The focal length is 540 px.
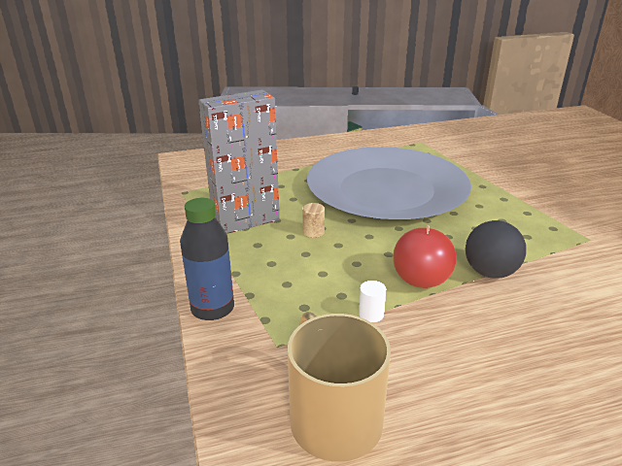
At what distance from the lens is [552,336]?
0.569 m

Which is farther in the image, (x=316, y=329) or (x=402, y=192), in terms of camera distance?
(x=402, y=192)

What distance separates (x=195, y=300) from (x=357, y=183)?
38.0 centimetres

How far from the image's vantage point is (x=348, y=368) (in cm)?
49.5

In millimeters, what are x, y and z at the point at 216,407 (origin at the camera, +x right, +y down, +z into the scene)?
(-86, 159, 492)

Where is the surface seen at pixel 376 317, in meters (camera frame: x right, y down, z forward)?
(0.071, 0.092, 0.586)

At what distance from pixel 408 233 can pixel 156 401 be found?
1.300 m

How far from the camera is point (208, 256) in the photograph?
549 mm

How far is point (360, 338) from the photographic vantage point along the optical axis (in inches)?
18.51

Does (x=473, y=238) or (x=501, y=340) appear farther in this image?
(x=473, y=238)

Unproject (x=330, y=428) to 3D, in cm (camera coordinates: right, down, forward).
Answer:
(1.6, 15.3, 42.3)

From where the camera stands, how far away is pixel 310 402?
416 mm

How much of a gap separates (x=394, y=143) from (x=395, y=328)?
0.520m

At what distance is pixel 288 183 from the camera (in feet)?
2.868

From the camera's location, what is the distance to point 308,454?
1.474ft

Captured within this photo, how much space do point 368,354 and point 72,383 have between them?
154.0 centimetres

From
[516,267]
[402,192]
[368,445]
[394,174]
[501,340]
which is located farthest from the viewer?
[394,174]

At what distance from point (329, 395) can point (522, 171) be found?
654 millimetres

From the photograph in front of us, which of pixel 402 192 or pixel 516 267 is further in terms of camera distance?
pixel 402 192

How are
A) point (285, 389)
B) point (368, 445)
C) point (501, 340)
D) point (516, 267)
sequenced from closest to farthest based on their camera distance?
point (368, 445), point (285, 389), point (501, 340), point (516, 267)

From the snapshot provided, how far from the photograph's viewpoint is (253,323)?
0.588 metres

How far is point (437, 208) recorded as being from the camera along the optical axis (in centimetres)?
77.5

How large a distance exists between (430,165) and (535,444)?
53.2cm
